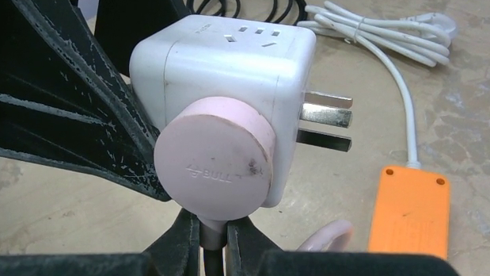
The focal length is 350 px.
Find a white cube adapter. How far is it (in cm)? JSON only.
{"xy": [218, 70], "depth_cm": 10.5}
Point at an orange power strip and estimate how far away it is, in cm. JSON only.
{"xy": [409, 224], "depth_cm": 24.9}
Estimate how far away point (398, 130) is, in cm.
33.4
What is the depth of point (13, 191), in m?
0.398
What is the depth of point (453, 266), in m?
0.254
